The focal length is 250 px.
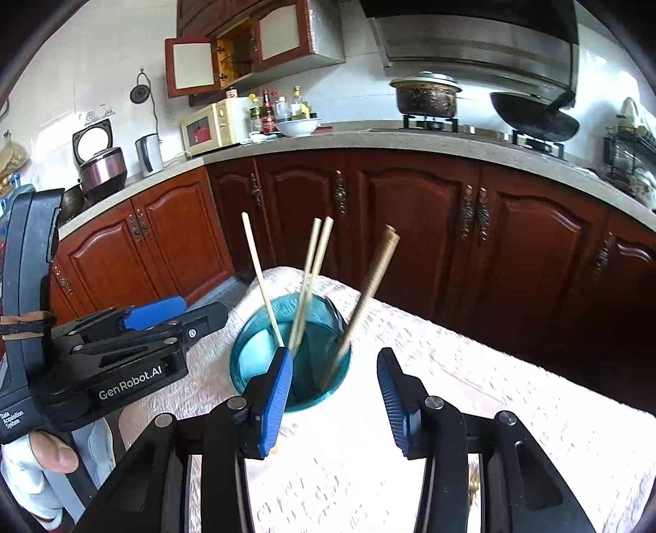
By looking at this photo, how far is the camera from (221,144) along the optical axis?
3.753 ft

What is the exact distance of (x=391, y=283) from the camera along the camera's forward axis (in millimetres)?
873

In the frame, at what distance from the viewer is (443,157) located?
53.8cm

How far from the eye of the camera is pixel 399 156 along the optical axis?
23.72 inches

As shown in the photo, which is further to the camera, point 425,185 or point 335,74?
point 335,74

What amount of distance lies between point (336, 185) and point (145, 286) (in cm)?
98.8

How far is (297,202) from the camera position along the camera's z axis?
0.897m

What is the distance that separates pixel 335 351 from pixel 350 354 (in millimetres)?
15

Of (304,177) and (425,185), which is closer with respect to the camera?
(425,185)

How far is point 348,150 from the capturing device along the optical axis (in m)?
0.669

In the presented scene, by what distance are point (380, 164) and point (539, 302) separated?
63.3 cm

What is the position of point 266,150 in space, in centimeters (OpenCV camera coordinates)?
(-23.7, -52.0, 80.6)

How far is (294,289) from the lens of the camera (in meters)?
0.439

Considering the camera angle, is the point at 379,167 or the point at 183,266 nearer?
the point at 379,167

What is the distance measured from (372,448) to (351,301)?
21.6cm

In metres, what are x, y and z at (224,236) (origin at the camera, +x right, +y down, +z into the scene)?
(-0.592, -0.306, 1.300)

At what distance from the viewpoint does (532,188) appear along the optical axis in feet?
1.445

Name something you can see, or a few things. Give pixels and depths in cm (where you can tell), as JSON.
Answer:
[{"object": "grey stone counter", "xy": [431, 141], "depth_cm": 51.7}, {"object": "range hood", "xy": [471, 41]}]
